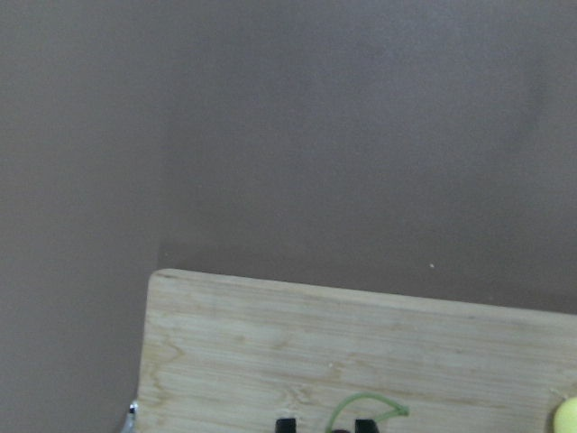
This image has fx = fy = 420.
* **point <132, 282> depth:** 21.1 centimetres.
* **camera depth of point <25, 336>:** 21.7 centimetres.
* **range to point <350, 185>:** 20.2 centimetres.
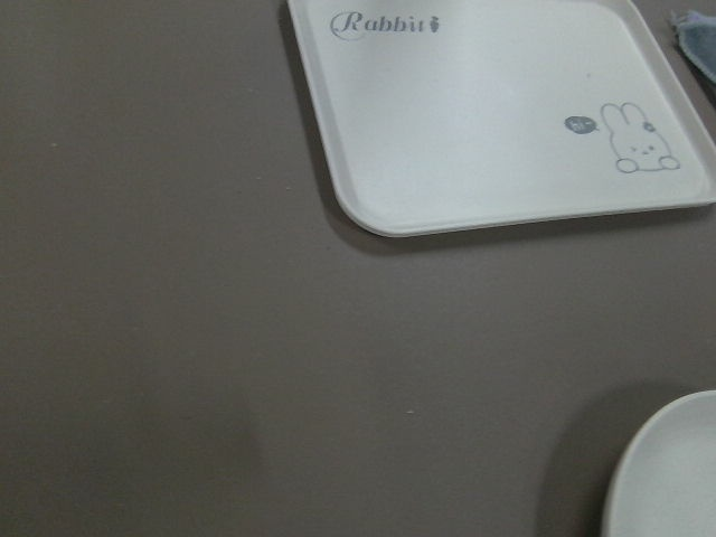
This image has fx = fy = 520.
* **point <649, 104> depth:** 41.5 centimetres.
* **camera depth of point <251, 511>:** 23.6 centimetres.
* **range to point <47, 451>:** 22.7 centimetres.
